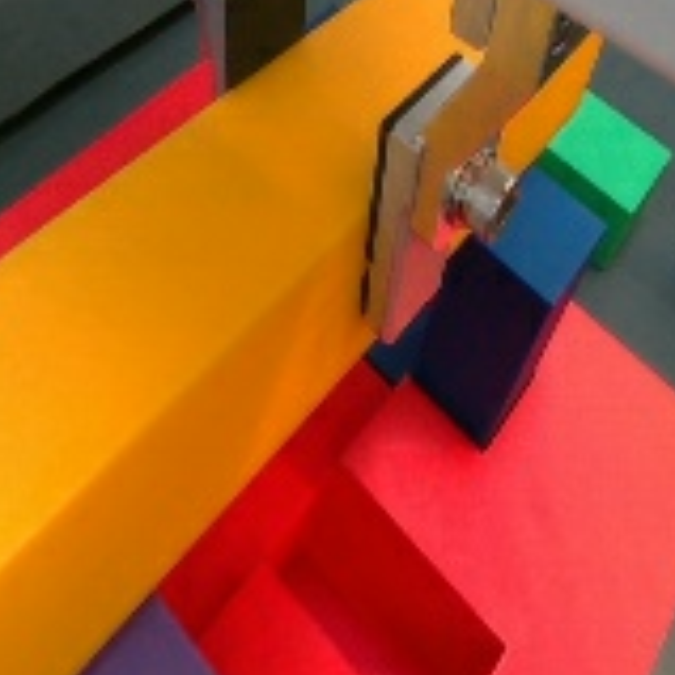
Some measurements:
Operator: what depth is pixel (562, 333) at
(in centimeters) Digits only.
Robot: 24.1
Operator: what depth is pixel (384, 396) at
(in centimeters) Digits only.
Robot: 23.1
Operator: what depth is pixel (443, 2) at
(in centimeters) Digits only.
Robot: 15.8
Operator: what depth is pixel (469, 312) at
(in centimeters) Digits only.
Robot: 19.2
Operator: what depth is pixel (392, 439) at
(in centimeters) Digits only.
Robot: 21.2
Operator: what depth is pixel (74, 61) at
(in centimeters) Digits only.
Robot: 33.5
